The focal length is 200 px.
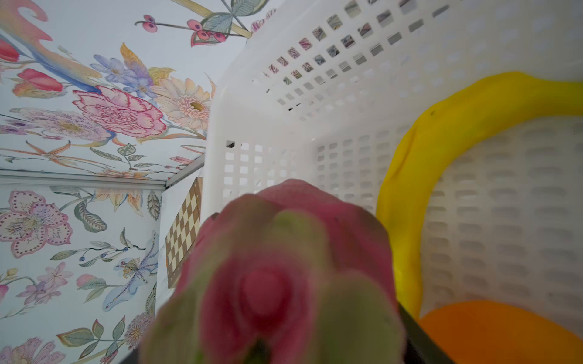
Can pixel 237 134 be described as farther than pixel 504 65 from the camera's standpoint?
Yes

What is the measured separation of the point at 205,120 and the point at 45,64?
0.202 m

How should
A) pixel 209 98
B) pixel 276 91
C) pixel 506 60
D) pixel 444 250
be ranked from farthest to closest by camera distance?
1. pixel 209 98
2. pixel 276 91
3. pixel 444 250
4. pixel 506 60

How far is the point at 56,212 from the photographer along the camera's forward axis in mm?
597

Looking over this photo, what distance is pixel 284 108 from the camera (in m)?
0.189

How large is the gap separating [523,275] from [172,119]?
45.4 centimetres

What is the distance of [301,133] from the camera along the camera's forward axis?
219 mm

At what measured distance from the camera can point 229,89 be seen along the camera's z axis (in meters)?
0.172

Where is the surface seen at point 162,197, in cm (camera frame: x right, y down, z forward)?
(-42.9, 8.4, 72.1)

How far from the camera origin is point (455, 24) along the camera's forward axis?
0.346 feet

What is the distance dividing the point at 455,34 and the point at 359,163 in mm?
98

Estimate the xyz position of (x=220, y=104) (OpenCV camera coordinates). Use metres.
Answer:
(-0.056, -0.057, 0.180)

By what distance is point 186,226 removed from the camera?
42.2cm

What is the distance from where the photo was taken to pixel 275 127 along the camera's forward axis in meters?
0.207

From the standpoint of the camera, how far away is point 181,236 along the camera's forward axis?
0.445 meters

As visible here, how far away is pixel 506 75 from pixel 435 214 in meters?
0.080

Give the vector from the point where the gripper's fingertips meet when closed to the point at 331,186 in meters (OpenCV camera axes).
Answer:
(0.047, -0.038, 0.106)

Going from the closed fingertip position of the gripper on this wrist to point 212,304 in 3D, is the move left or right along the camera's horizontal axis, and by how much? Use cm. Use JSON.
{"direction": "left", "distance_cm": 1.8}

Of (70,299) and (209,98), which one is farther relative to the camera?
(70,299)

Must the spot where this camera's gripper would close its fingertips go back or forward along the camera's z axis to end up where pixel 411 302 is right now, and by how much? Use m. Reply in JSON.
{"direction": "forward", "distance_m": 0.029}

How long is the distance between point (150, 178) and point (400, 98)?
814 millimetres

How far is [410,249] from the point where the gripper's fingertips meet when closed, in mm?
87

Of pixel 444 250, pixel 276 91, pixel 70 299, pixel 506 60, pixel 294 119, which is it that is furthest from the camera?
pixel 70 299

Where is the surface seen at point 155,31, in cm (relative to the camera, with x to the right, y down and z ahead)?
(-13.8, -14.3, 22.0)

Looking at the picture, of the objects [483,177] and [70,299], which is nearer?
[483,177]

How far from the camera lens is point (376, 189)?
167 millimetres

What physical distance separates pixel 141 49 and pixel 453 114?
0.308 m
